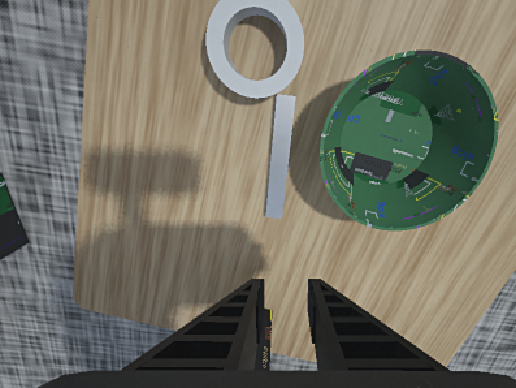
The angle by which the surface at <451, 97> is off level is 65°.
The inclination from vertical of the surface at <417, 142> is 90°.
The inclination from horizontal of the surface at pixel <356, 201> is 67°.
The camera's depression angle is 71°.
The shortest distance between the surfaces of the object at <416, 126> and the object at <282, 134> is 2.5 centimetres.
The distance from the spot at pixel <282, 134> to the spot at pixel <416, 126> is 7.9 centimetres.
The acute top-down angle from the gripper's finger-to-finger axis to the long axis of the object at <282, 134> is 84°.
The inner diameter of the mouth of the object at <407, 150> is 8.4 centimetres.
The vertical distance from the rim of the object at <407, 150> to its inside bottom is 3.5 centimetres.
